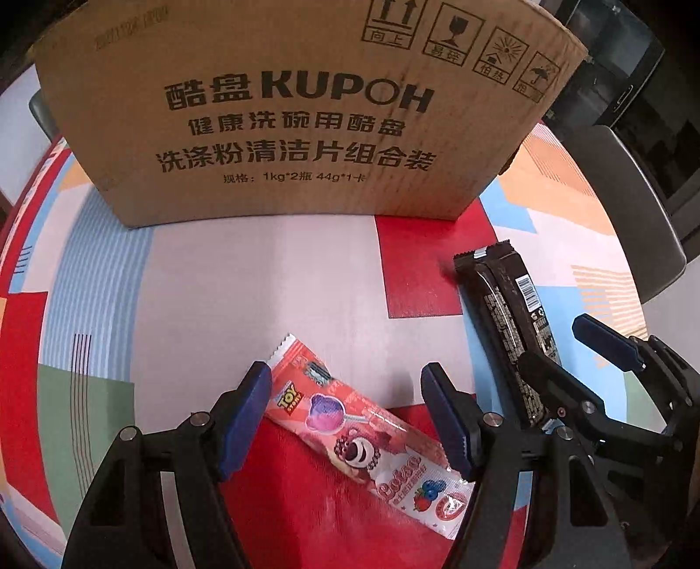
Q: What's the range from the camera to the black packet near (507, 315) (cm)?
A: 13.5 cm
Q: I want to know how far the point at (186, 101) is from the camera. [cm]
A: 6.7 cm
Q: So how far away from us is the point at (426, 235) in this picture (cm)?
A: 16.6 cm
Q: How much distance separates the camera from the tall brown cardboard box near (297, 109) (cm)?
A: 8.4 cm
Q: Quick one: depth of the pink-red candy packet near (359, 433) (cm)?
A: 10.9 cm
